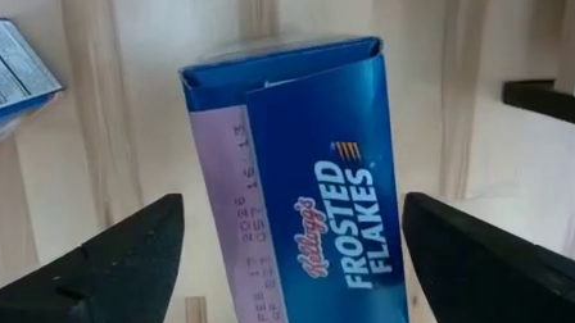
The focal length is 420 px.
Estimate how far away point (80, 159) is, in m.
0.207
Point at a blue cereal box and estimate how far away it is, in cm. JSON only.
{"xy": [288, 108], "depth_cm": 8.0}
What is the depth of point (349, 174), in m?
0.083
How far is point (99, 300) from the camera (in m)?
0.061
